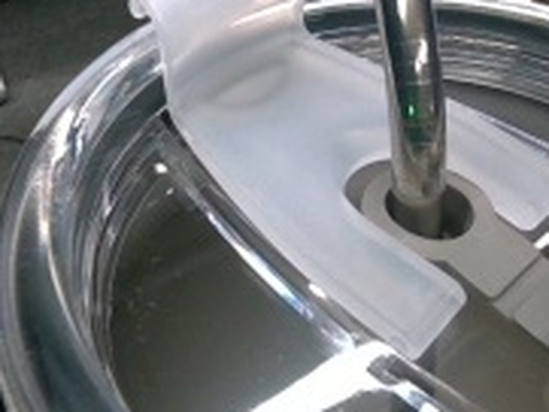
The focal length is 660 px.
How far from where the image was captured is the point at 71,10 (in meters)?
1.79

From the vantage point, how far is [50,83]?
1570mm

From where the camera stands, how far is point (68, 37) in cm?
170.1

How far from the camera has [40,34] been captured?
1.71m
